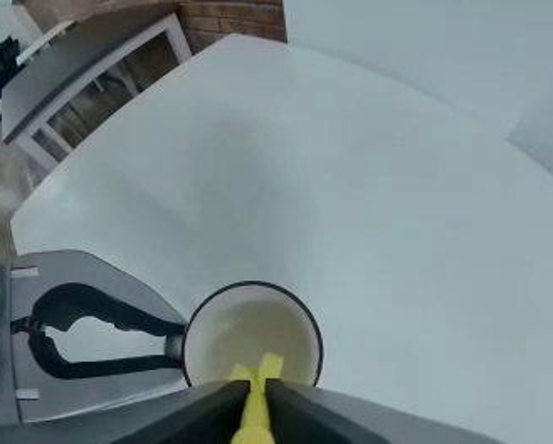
1. Which lies at the greater depth: the spot at <231, 306> or the spot at <422, 98>?
the spot at <422, 98>
2. What's the camera's distance to the spot at <39, 382> in millimetres?
approx. 84 mm
3. How long would a straight line from the spot at <288, 169> to the spot at <170, 207> be in millimetres?
approx. 146 mm
4. Which one is closer to the lens, the spot at <170, 207> or the spot at <252, 266>, in this image?
the spot at <252, 266>
5. Estimate the distance between the camera and the spot at <288, 169>. Use millimetres.
approx. 293 mm
